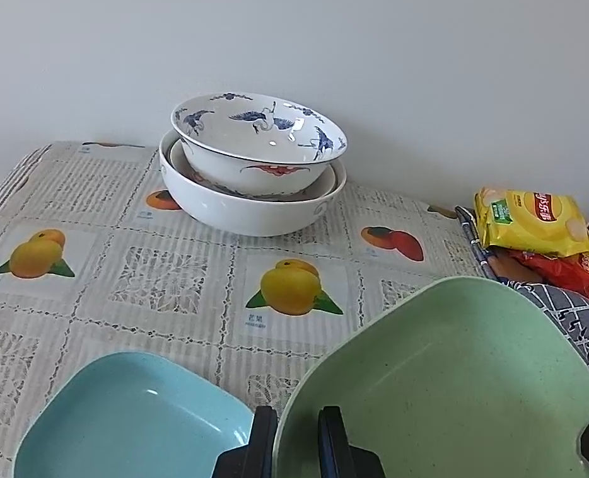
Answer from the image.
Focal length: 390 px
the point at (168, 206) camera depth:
0.404 m
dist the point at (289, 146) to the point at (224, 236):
0.143 m
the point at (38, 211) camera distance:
0.354 m
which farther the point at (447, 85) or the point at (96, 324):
The point at (447, 85)
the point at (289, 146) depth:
0.458 m
